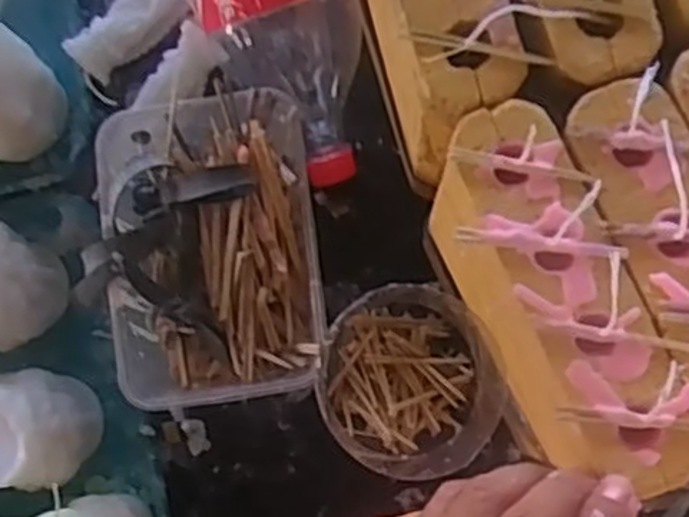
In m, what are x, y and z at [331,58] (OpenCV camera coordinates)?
(-0.008, -0.121, 0.558)

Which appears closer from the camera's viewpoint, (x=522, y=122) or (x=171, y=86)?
(x=522, y=122)

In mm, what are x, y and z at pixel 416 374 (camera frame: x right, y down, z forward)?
(42, 69, 527)

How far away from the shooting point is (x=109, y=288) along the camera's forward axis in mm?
498

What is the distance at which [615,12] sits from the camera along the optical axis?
1.208ft

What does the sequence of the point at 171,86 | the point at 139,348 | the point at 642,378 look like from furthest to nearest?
the point at 171,86, the point at 139,348, the point at 642,378

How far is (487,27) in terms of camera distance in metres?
0.368

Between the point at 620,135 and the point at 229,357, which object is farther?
the point at 229,357

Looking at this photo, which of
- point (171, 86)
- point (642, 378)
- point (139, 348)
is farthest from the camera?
point (171, 86)

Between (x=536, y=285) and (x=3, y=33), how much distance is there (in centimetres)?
38.9

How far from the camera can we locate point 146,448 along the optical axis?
59.0 centimetres

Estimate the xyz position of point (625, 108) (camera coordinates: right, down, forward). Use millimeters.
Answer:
(109, -58, 360)

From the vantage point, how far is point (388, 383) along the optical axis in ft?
1.721

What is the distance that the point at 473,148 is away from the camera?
0.362 m

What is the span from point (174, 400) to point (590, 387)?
0.245 meters

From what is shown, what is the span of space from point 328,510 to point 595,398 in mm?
251

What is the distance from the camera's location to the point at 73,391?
23.36 inches

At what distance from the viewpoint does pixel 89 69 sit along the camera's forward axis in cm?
57.0

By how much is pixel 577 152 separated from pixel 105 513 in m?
0.346

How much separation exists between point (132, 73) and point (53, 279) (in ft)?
0.486

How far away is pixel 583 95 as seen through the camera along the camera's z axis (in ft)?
1.206

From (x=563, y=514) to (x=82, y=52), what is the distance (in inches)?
16.16

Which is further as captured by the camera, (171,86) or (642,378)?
(171,86)
